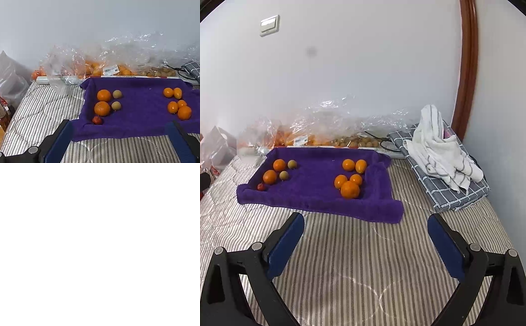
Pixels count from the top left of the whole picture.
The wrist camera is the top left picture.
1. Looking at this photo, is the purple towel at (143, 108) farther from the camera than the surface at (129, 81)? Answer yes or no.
No
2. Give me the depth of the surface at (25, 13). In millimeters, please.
491 mm.
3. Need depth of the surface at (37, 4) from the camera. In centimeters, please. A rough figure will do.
47 cm, roughly.
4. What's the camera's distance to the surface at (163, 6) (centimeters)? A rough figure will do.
Roughly 48 cm.
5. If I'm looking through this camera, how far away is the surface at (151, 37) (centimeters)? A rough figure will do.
The depth is 49 cm.
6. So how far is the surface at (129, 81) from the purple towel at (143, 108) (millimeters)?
It comes to 113 mm.
